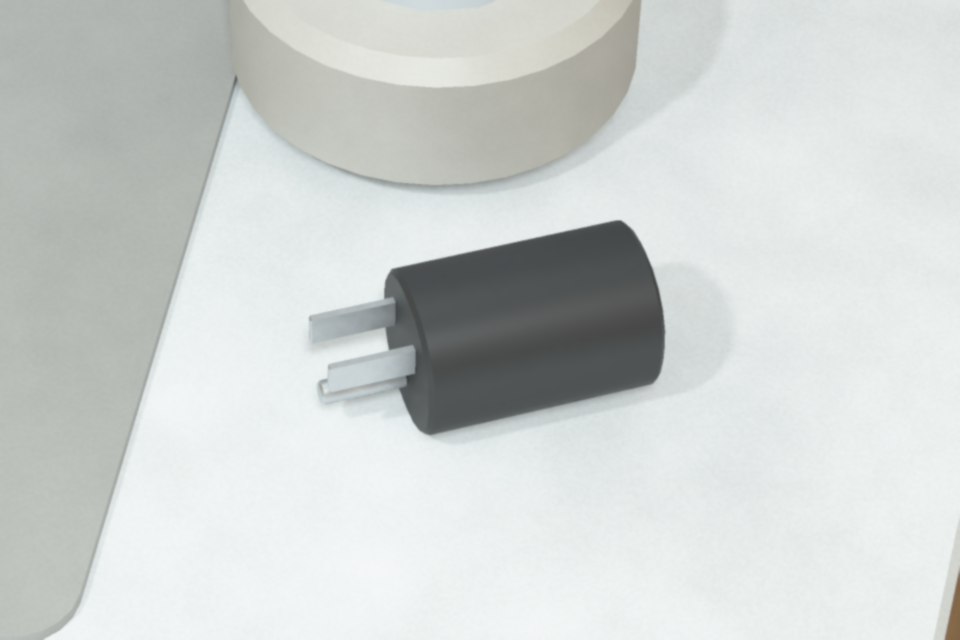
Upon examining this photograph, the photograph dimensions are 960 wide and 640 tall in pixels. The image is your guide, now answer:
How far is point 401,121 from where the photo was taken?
614 mm

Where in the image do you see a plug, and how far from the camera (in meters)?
(506,329), 0.571 meters

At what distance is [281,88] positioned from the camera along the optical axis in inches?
24.61

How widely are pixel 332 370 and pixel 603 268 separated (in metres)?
0.054

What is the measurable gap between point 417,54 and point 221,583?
4.50 inches

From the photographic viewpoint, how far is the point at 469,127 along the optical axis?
0.616 meters

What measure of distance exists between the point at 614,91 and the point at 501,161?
3.0 cm

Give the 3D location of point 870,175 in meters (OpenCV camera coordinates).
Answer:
(0.081, -0.030, 0.641)

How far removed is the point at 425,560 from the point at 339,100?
0.101 m

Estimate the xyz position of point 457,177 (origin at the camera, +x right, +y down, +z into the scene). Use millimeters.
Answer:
(-5, -29, 626)

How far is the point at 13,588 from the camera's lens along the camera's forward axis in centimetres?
55.9

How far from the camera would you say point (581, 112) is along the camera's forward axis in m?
0.629

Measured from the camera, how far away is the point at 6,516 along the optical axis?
571mm

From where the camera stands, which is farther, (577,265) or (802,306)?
(802,306)

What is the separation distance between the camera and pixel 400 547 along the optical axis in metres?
0.572

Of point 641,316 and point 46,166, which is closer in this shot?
point 641,316

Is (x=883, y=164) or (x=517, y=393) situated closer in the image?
(x=517, y=393)

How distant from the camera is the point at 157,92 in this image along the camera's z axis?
64.9cm
